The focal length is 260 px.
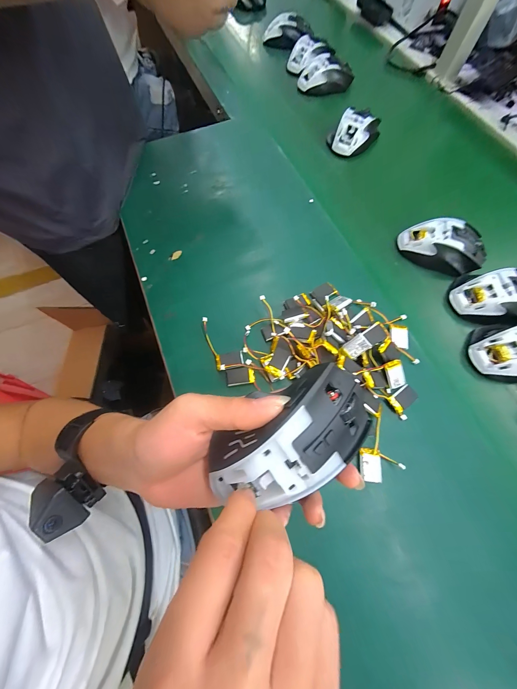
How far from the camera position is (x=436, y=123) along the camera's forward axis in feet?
2.009

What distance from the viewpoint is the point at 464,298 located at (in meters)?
0.346

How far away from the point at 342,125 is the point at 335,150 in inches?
1.45

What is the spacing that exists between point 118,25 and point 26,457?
947 mm

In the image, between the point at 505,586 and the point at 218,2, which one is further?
the point at 218,2

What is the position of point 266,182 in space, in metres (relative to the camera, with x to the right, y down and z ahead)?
(0.013, -0.267, 0.428)

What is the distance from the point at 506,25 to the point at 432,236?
1.930ft

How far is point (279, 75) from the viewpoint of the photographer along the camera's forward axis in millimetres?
602

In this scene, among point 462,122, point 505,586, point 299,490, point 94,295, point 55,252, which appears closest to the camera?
point 299,490

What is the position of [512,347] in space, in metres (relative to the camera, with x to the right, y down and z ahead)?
(0.300, 0.003, 0.307)

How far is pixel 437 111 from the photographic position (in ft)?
1.950

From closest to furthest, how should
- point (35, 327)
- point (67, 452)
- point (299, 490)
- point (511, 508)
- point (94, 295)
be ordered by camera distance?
1. point (299, 490)
2. point (67, 452)
3. point (511, 508)
4. point (94, 295)
5. point (35, 327)

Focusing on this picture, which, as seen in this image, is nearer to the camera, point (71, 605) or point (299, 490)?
point (299, 490)

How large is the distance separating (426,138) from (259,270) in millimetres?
637

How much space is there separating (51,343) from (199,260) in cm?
126.3

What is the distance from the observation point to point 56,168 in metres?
0.332

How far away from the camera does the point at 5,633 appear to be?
0.190 meters

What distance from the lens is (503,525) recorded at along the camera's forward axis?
10.43 inches

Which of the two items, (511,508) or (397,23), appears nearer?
(511,508)

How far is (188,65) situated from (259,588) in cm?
102.0

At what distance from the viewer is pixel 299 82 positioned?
54.6 cm

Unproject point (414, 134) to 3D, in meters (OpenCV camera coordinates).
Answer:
(0.383, -0.518, 0.639)

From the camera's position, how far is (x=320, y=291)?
0.351 meters
